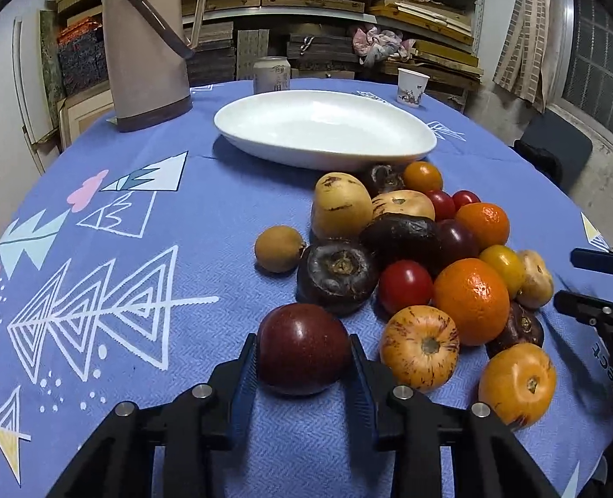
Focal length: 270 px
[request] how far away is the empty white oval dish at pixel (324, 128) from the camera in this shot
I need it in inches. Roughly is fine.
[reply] Its depth is about 13 inches.
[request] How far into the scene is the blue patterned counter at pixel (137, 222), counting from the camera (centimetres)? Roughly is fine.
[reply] Its depth is about 19 centimetres.
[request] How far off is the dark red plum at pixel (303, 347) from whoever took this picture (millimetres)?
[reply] I'd estimate 90 millimetres.
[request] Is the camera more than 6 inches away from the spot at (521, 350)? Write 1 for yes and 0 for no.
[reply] 0
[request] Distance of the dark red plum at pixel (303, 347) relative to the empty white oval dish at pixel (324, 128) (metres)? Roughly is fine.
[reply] It's about 0.30 metres.
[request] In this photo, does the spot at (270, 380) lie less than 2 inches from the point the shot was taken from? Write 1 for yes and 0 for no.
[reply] 0
